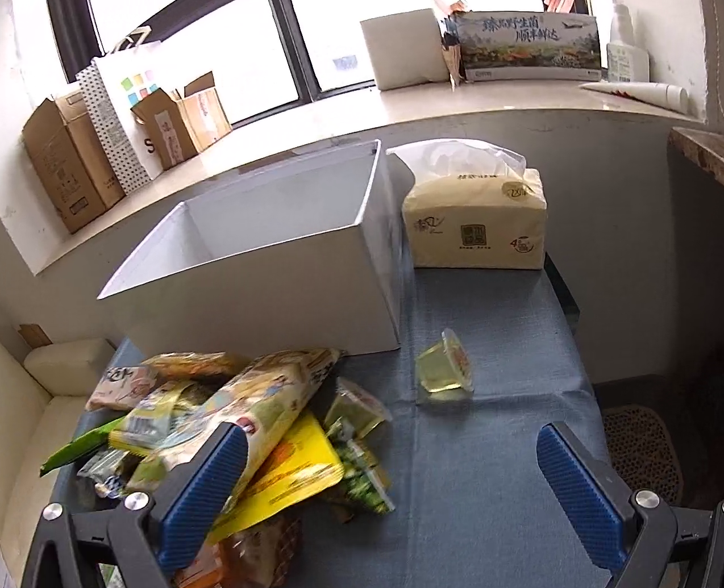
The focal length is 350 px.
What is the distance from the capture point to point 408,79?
657mm

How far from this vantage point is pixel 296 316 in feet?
0.91

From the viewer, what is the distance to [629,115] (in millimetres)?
313

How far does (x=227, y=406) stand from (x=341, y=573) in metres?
0.12

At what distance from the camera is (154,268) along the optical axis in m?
0.38

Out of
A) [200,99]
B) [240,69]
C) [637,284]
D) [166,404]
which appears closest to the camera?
[166,404]

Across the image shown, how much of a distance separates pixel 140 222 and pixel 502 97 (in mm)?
617

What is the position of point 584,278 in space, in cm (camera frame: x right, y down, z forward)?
(35.8, -3.3, 48.5)

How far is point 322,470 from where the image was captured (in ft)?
0.54

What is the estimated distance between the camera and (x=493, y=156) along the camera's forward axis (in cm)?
26.8

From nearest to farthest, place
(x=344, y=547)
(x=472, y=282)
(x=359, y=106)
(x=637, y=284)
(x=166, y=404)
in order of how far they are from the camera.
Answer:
(x=344, y=547), (x=166, y=404), (x=472, y=282), (x=637, y=284), (x=359, y=106)

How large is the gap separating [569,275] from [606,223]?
0.11 metres

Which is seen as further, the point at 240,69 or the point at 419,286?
the point at 240,69

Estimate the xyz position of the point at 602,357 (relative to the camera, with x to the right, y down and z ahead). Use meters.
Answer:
(0.502, 0.124, 0.597)

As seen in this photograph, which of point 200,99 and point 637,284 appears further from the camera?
point 200,99

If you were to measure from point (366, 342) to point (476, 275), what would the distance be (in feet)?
0.43

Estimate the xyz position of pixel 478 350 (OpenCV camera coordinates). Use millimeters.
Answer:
(93, 45, 265)

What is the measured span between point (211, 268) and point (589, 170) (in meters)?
0.46

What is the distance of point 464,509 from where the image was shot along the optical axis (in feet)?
0.57

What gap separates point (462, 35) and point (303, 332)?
24.65 inches

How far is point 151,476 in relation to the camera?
0.449 ft

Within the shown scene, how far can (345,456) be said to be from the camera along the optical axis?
0.625 feet

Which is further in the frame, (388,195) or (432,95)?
(432,95)
